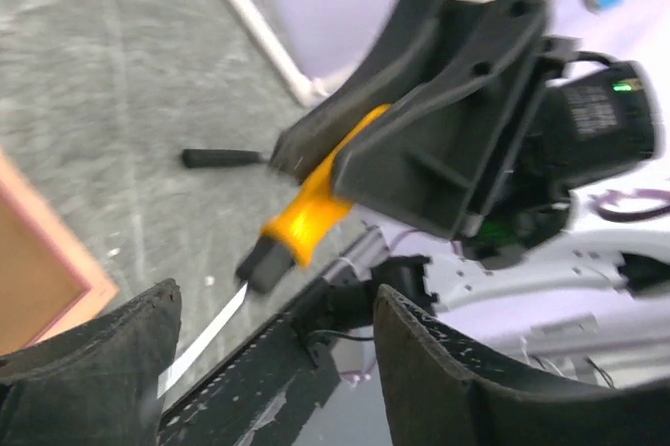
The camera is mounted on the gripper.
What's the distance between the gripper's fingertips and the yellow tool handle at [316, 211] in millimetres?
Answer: around 35 millimeters
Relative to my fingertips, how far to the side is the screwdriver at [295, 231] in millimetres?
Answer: right by 6 millimeters
